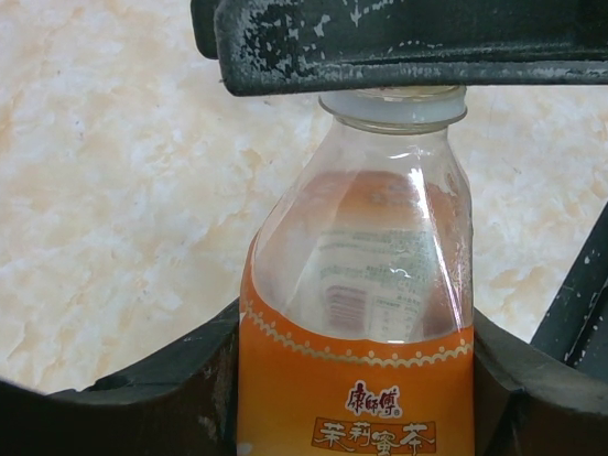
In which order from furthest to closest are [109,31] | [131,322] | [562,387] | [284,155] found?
[109,31]
[284,155]
[131,322]
[562,387]

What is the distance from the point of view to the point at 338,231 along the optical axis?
0.302 ft

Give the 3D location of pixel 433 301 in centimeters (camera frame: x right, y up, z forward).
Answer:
(2.5, -1.4, 9.0)

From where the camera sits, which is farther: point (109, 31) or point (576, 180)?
point (109, 31)

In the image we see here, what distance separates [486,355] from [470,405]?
0.01m

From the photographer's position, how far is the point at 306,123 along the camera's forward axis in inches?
16.90

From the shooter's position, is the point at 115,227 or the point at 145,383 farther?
the point at 115,227

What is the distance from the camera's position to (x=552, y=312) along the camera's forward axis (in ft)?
1.25

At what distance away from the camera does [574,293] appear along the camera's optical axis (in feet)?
1.29

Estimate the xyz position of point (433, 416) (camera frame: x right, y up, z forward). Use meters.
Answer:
(0.025, -0.036, 0.088)

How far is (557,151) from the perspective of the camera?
16.93 inches

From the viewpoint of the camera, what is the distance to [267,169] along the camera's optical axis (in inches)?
16.21

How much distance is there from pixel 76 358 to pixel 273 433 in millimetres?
308

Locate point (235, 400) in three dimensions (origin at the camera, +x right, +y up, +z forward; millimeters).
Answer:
(-14, -35, 97)

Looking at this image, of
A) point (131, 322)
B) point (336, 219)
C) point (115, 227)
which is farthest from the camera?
point (115, 227)

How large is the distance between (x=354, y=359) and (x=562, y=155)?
425 mm

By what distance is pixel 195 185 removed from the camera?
1.326ft

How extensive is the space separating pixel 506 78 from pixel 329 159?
3.7cm

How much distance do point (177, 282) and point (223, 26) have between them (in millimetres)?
326

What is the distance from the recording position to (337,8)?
0.07 m

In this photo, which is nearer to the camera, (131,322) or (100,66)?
(131,322)

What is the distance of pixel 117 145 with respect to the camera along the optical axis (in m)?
0.41

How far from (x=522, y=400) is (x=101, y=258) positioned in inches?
14.39
